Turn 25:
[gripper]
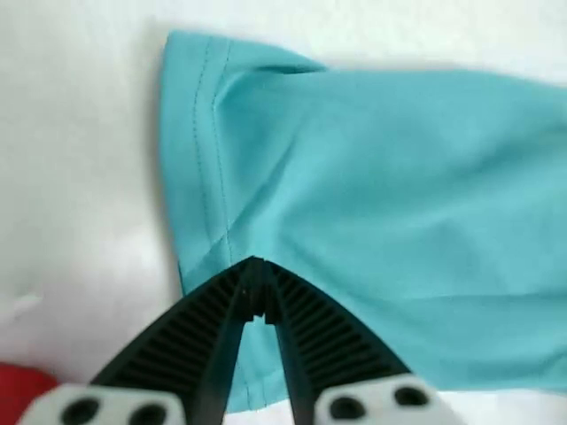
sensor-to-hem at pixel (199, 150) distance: 15.6 centimetres
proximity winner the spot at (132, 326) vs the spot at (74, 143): the spot at (74, 143)
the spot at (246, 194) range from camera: 16.2 centimetres
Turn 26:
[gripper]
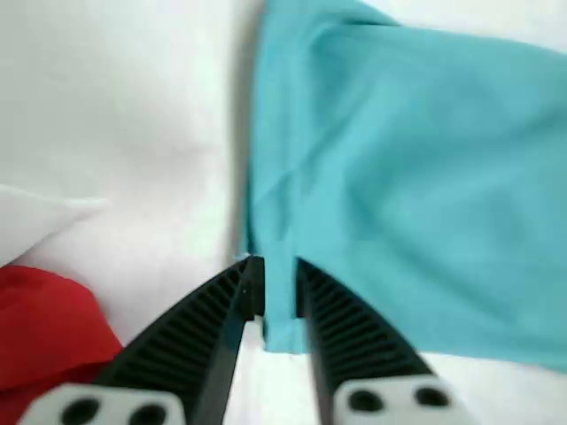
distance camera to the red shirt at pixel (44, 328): 16.2 centimetres
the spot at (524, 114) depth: 16.7 centimetres
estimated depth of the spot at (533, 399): 19.4 centimetres
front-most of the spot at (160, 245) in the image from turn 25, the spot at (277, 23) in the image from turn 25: the spot at (277, 23) in the image from turn 25
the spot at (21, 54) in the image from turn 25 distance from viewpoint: 14.7 centimetres
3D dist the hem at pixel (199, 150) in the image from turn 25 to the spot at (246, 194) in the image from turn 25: 2.5 centimetres
